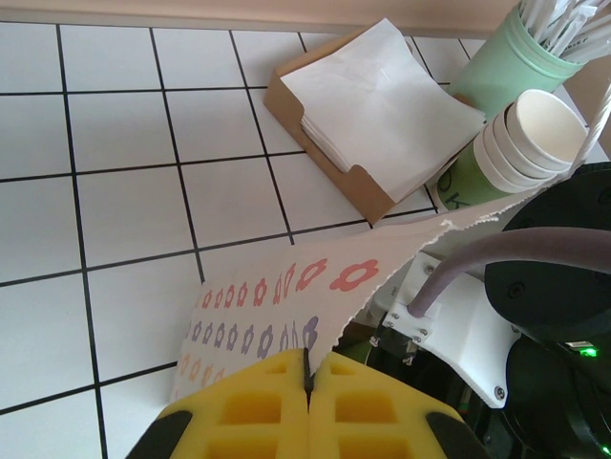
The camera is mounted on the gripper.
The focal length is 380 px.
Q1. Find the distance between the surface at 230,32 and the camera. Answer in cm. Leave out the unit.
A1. 50.0

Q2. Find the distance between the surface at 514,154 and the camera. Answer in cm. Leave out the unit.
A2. 35.8

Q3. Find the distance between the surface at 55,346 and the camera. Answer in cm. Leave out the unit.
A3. 30.9

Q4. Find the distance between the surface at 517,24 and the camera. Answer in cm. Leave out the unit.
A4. 42.0

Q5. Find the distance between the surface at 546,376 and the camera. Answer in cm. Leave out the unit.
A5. 17.2

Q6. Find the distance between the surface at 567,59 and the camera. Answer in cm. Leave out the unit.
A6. 41.6

